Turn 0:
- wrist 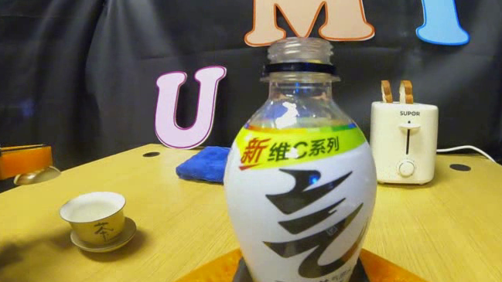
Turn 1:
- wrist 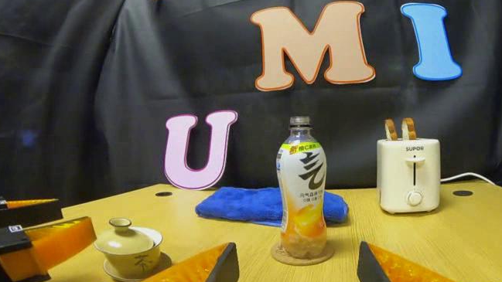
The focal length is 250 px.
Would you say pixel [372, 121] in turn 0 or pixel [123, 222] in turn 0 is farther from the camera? pixel [372, 121] in turn 0
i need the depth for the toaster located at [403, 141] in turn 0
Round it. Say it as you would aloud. forty-one centimetres
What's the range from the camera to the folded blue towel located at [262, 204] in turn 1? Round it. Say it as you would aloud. fifty-two centimetres
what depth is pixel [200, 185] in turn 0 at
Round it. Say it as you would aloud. forty-eight centimetres
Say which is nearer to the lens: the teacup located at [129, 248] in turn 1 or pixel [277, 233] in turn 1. the teacup located at [129, 248] in turn 1
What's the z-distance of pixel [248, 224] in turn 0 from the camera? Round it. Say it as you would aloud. nine centimetres
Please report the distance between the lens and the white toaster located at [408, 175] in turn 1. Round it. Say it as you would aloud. forty-four centimetres
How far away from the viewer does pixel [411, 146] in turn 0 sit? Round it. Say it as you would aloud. forty centimetres
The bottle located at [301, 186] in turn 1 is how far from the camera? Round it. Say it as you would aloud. thirty-one centimetres
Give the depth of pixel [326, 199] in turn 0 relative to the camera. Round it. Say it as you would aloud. eight centimetres
